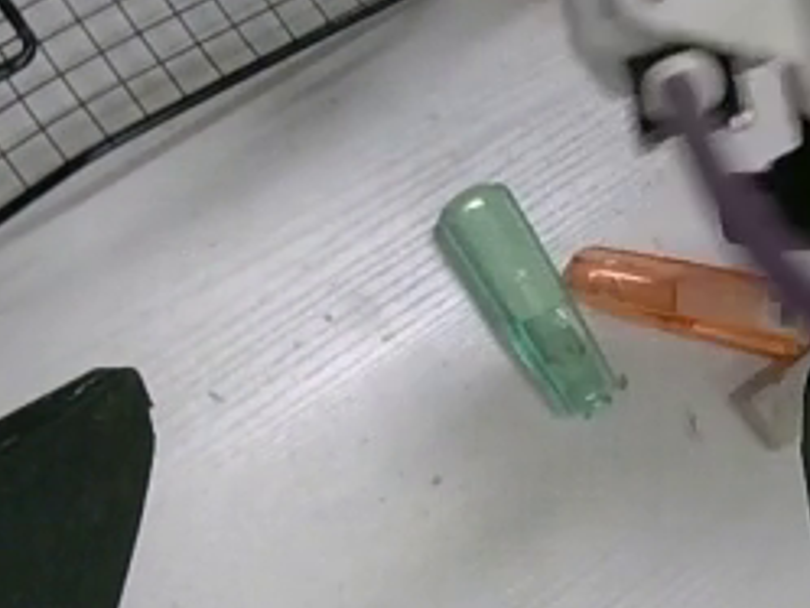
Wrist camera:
Judging by the image, how wide do you think the green highlighter is in centimetres? Roughly is fine.
Close to 3 centimeters.
So how far away from us is the green highlighter in this picture in centimetres? Roughly is fine.
Maybe 42 centimeters.
What length does the green highlighter have in centimetres? Roughly is fine.
8 centimeters.
